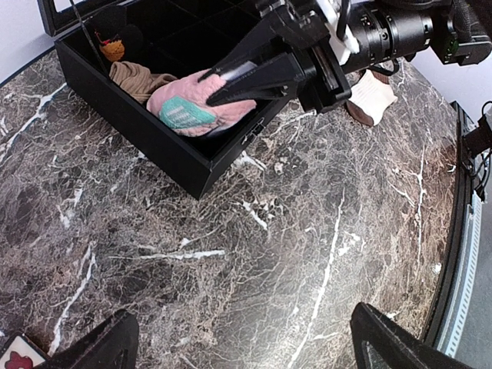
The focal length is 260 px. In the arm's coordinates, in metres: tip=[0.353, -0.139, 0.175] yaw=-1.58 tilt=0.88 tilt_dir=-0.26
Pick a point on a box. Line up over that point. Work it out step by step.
Box: at (188, 34)
Where the gripper would land: (197, 308)
Error right in the picture ≈ -0.041 m
Error up in the picture ≈ 0.315 m
Picture right, in the arm's axes = (cos(yaw), sin(yaw)) = (cos(-1.58), sin(-1.58)) = (-0.009, -1.000)
Picture up, in the arm's axes = (-sin(yaw), cos(yaw)) = (1.000, -0.009)
Move = error right × picture right + error up × picture up = -0.041 × (-0.009, -1.000) + 0.315 × (1.000, -0.009) = (0.315, 0.038) m
New position = tip + move = (0.353, -0.139) + (0.315, 0.038) = (0.668, -0.101) m
Length of the move = √(0.315² + 0.038²) = 0.317 m
Lined up to begin with (within 0.02 m)? 0.317 ≥ 0.02, so no
